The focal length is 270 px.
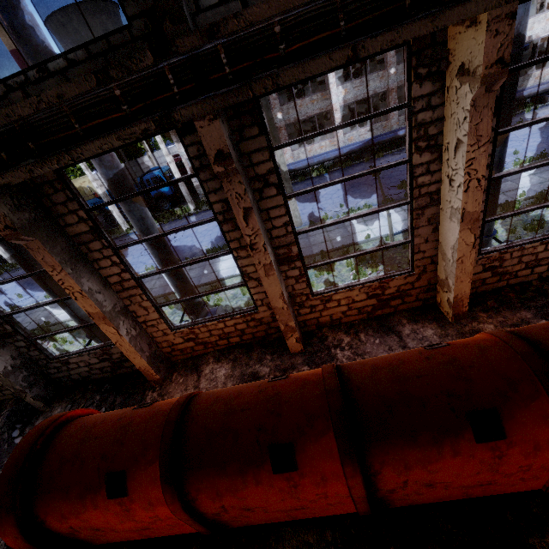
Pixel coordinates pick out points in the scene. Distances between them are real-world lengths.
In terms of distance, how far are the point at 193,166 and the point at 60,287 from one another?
6709 mm

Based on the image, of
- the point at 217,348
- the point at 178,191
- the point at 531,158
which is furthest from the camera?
the point at 178,191

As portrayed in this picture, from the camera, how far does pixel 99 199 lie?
2688 centimetres

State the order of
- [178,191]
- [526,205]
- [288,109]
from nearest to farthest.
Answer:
1. [526,205]
2. [288,109]
3. [178,191]

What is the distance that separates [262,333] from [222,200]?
4401 millimetres

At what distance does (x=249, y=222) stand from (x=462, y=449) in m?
5.15

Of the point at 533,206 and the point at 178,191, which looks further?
the point at 178,191

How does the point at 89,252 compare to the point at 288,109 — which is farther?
the point at 288,109

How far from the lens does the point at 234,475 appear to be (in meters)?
4.43

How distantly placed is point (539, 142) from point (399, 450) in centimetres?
2025

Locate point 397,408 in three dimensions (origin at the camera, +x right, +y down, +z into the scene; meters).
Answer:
(1.88, 2.05, 4.20)

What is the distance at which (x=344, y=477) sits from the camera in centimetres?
420

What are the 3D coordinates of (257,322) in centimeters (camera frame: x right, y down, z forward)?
(-52, 147, 845)

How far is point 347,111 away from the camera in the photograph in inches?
1727

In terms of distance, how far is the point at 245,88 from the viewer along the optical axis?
4.29 metres

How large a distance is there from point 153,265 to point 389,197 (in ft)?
49.2

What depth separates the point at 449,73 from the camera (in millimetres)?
4961

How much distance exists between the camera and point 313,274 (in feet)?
38.9

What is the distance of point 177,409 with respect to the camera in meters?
5.23

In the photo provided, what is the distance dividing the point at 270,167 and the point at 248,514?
662 centimetres

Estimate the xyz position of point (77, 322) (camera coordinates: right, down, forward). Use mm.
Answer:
(-6914, 1702, 9641)

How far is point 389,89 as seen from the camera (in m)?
21.3

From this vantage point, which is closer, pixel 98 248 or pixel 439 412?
pixel 439 412
